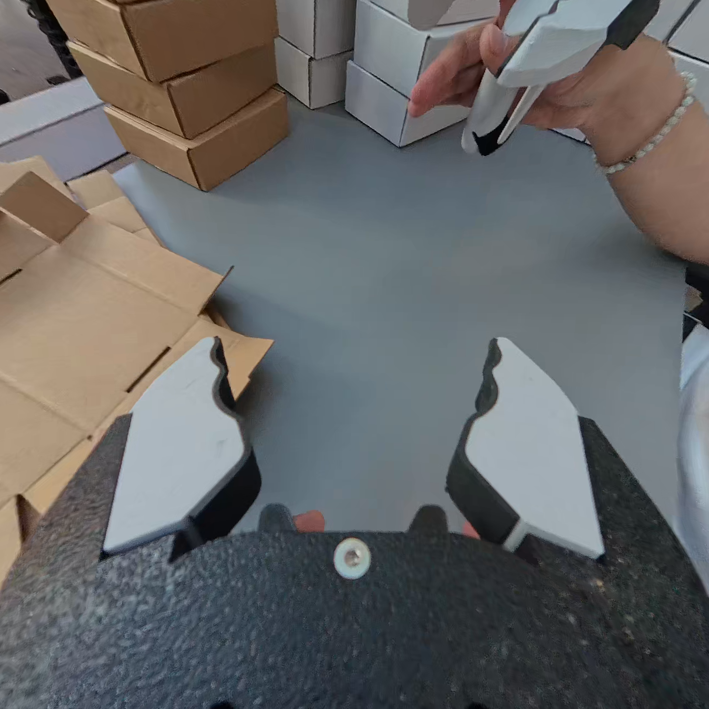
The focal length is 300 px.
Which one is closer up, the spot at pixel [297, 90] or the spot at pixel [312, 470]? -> The spot at pixel [312, 470].
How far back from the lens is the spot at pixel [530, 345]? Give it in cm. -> Around 27.0 centimeters.
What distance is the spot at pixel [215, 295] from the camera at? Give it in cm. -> Around 25.7 centimeters.
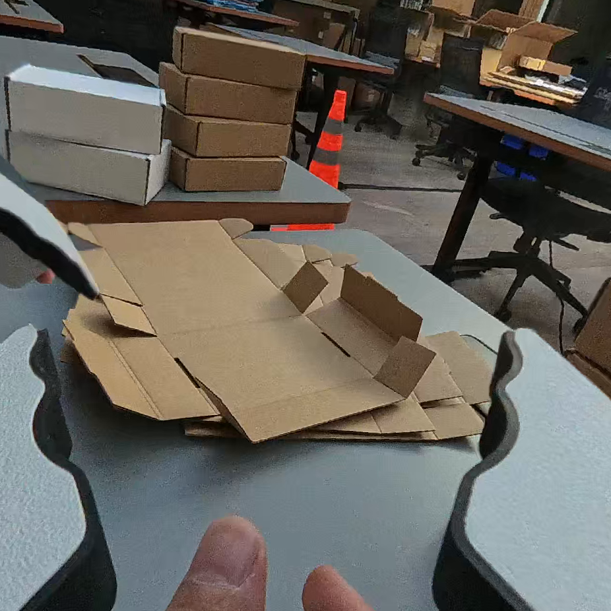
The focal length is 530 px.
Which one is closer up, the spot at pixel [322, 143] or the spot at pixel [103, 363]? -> The spot at pixel [103, 363].
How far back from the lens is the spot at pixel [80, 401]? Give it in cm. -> Around 34.9 centimeters.
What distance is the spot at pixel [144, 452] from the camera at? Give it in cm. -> Around 32.2 centimeters.
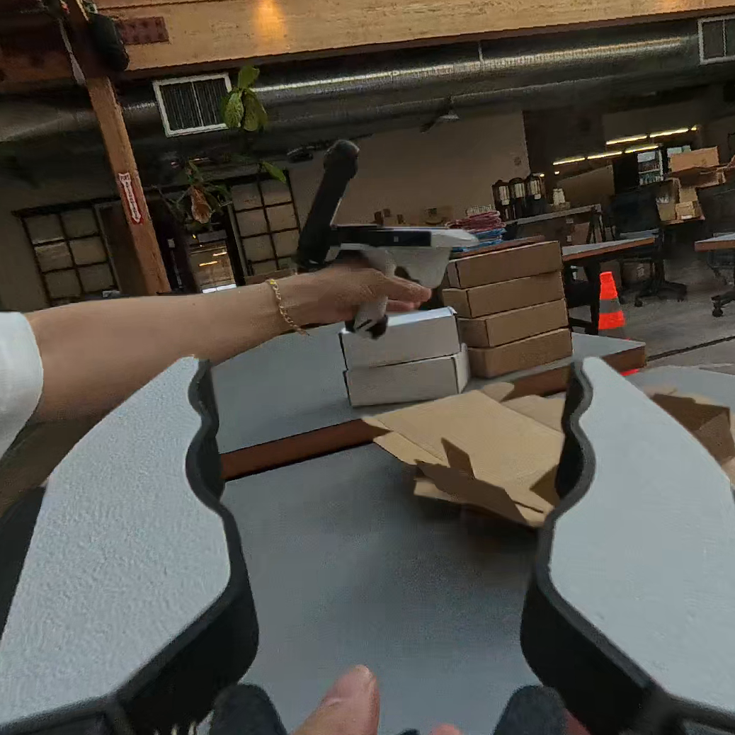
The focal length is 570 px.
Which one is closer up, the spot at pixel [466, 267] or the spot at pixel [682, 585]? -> The spot at pixel [682, 585].
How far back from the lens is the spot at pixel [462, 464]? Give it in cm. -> Around 44.9 centimeters.
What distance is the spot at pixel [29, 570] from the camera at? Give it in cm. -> Around 7.5 centimeters.
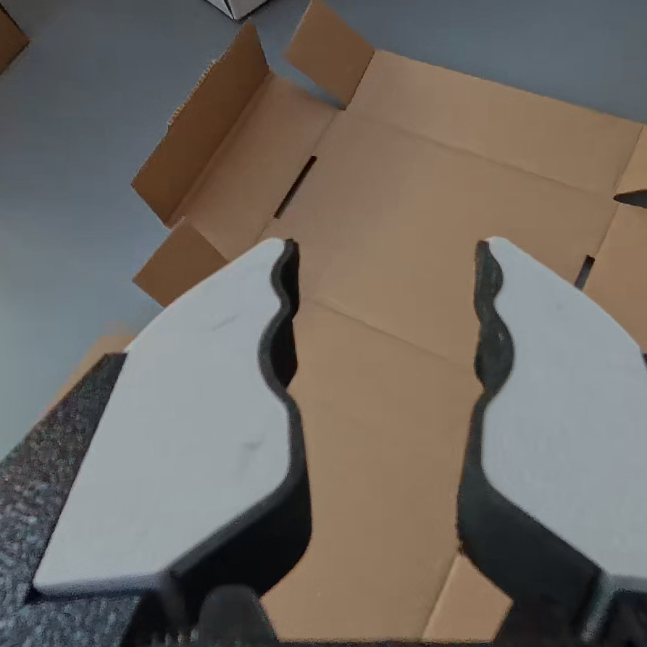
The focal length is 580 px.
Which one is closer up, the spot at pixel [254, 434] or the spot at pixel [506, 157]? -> The spot at pixel [254, 434].
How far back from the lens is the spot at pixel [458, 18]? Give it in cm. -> Around 32.6 centimeters.
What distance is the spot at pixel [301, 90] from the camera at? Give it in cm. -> Around 31.4 centimeters.
